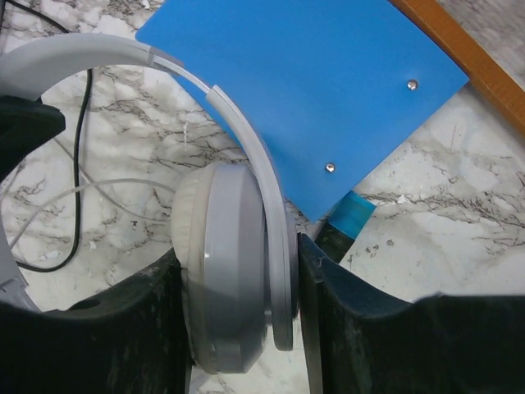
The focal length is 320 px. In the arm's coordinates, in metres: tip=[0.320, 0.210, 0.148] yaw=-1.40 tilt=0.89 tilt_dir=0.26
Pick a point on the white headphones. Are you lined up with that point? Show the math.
White headphones: at (234, 235)
Spot straight below the gripper: (252, 241)
Offset right in the image ~ 0.000 m
Offset up in the image ~ 0.007 m
Image right, in the arm's axes = (cos(yaw), sin(yaw)) = (cos(-1.40), sin(-1.40)) = (0.170, -0.985)
Image up, in the arm's axes = (-sin(yaw), cos(yaw)) = (0.985, 0.170)
Move = offset right * image right + offset up * image up = 0.000 * (0.170, -0.985) + 0.007 * (0.985, 0.170) = (0.007, 0.001) m
Goal = tip + move = (0.320, 0.210) + (0.007, 0.001) = (0.327, 0.211) m
Distance to move = sqrt(0.007**2 + 0.001**2) = 0.007 m
Lined up (within 0.02 m)? 0.007 < 0.02, so yes
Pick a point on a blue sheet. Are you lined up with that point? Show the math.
Blue sheet: at (317, 71)
Spot straight below the gripper: (252, 241)
Offset right in the image ~ 0.037 m
Offset up in the image ~ 0.122 m
Image right, in the arm's axes = (cos(yaw), sin(yaw)) = (cos(-1.40), sin(-1.40)) = (0.170, -0.985)
Image up, in the arm's axes = (-sin(yaw), cos(yaw)) = (0.985, 0.170)
Move = offset right * image right + offset up * image up = 0.037 * (0.170, -0.985) + 0.122 * (0.985, 0.170) = (0.126, -0.016) m
Goal = tip + move = (0.320, 0.210) + (0.126, -0.016) = (0.446, 0.194) m
Distance to move = sqrt(0.126**2 + (-0.016)**2) = 0.127 m
Lined up (within 0.02 m)? 0.127 >= 0.02, so no
